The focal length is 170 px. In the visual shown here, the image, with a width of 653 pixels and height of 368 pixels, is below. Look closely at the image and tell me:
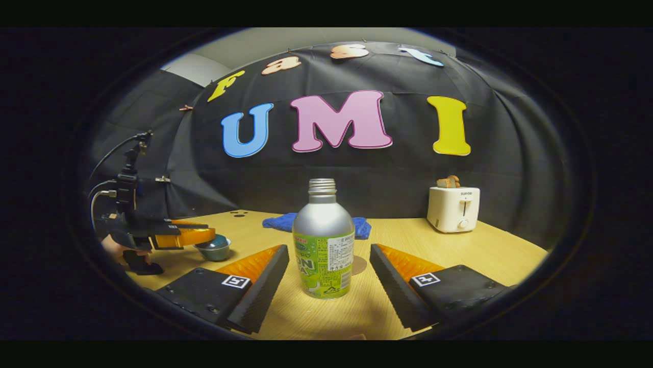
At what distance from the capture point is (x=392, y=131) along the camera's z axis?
1.882ft

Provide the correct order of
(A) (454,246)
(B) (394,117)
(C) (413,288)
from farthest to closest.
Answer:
(B) (394,117)
(A) (454,246)
(C) (413,288)

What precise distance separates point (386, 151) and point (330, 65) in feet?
1.77

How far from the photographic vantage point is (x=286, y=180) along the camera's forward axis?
0.70 metres

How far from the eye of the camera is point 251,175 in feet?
2.40

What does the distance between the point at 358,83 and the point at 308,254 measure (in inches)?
28.54

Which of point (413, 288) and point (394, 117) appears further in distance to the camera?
point (394, 117)

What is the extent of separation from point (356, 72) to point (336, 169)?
0.52m

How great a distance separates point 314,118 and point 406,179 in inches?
18.62

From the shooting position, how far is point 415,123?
54.4cm

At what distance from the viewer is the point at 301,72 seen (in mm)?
591

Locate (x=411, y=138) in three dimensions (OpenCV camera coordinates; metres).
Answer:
(0.335, -0.223, 0.562)

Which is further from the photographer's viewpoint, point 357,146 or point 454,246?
point 357,146

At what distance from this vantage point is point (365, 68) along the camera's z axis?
53.3 centimetres

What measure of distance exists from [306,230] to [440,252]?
0.35 metres

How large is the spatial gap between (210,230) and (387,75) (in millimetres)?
872

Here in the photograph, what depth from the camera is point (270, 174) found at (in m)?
0.71

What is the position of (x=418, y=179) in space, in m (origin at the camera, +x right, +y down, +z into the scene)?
(0.367, -0.041, 0.588)

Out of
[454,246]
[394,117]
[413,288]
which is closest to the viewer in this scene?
[413,288]

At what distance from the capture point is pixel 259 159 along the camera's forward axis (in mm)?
708

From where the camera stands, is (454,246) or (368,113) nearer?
(454,246)

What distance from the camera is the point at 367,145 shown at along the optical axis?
1.981 feet

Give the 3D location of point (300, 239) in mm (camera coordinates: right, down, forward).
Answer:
(-31, 65, 173)
